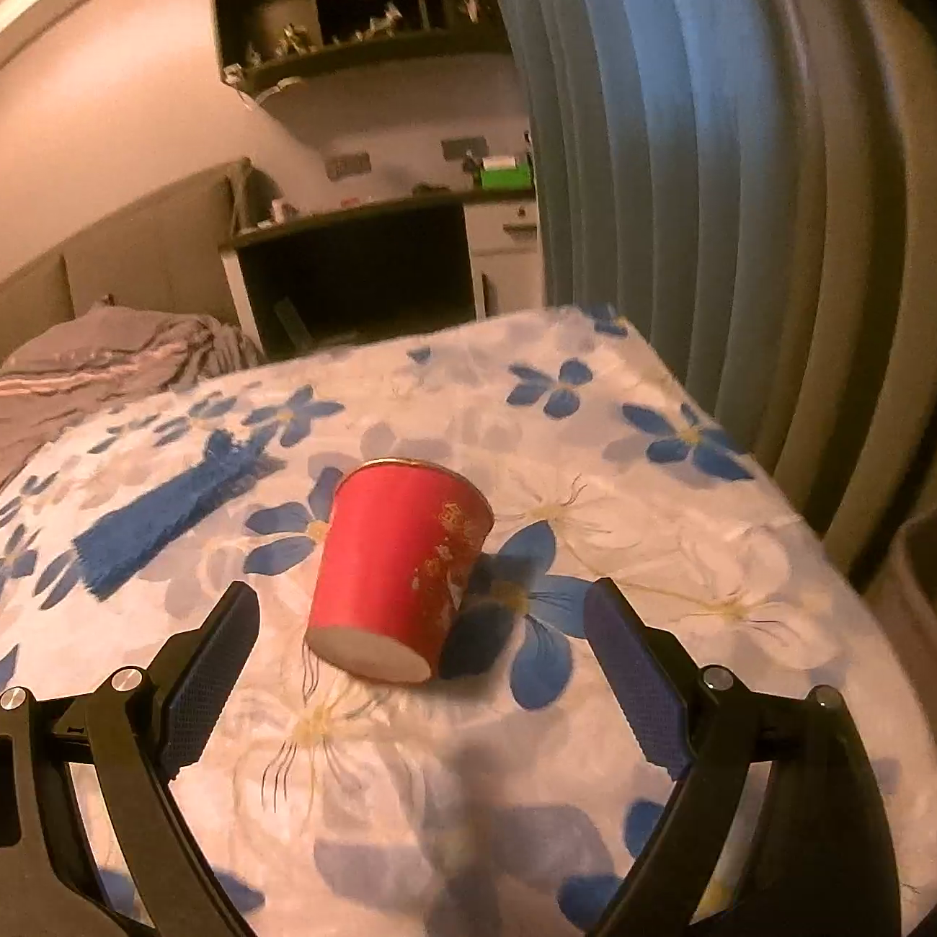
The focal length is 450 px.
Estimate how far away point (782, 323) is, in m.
0.32
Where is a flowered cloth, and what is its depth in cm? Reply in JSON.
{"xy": [675, 505], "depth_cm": 23.4}
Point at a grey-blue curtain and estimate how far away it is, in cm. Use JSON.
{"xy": [747, 217], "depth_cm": 29.8}
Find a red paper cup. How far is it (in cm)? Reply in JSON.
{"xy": [401, 570], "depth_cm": 16.4}
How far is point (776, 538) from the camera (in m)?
0.19
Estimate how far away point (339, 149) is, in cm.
137.0
